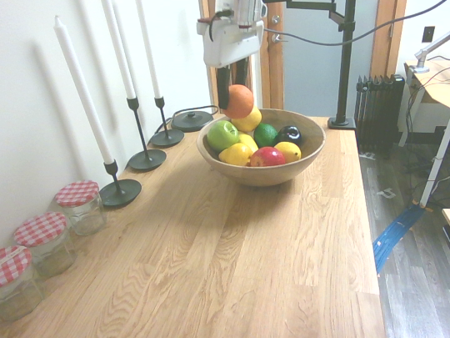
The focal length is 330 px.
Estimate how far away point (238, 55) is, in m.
0.664
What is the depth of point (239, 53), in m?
0.666
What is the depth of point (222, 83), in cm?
67.5
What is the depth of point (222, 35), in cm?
58.3
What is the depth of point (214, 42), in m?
0.587
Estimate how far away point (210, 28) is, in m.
0.573
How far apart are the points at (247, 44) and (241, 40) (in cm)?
3.6
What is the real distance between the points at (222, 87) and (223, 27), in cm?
13.3
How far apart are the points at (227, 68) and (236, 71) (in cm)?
8.1
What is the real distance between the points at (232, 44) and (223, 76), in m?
0.066
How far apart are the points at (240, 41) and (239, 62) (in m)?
0.070
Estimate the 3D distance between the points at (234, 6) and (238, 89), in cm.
19.4
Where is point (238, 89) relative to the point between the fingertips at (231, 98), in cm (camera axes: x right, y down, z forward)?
1.6, -2.3, 1.6
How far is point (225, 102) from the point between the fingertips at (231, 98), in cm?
3.8
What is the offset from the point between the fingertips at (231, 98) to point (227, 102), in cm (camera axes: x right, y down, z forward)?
-0.7, 1.2, -3.6
